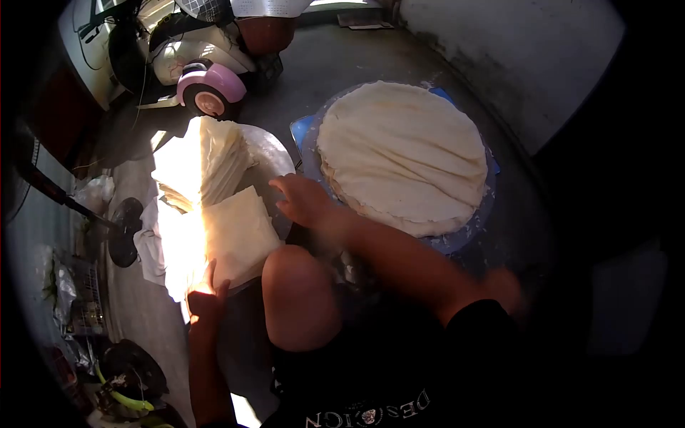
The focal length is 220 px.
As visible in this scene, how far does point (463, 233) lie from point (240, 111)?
1.259 meters

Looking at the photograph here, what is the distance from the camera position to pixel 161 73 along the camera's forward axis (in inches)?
29.72

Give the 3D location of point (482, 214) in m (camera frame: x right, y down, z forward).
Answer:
(0.419, 0.035, 0.557)

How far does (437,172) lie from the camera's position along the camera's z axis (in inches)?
21.44

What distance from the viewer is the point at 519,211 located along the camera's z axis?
0.893 m

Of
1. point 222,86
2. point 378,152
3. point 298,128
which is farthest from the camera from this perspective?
point 222,86

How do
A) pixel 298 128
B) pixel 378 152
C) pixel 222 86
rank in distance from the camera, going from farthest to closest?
1. pixel 222 86
2. pixel 298 128
3. pixel 378 152

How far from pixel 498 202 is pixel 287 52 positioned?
1.800 meters

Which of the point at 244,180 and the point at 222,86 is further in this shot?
the point at 222,86

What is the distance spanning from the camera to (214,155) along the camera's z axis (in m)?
0.465

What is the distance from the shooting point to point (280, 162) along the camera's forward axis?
25.53 inches

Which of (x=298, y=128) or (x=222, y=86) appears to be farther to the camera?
(x=222, y=86)

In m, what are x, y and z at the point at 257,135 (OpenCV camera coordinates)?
(-0.282, -0.225, 0.680)

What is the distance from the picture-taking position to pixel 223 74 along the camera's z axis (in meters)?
0.754

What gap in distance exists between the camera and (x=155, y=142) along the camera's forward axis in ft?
3.378

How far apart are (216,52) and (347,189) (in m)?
0.970

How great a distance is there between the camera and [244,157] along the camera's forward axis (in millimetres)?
576

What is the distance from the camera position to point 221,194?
53.4 centimetres

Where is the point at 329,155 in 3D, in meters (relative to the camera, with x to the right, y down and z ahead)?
(-0.031, -0.119, 0.552)

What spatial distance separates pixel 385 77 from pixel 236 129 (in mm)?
1188

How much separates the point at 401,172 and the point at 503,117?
1.279 m

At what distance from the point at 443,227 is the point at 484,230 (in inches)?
22.67
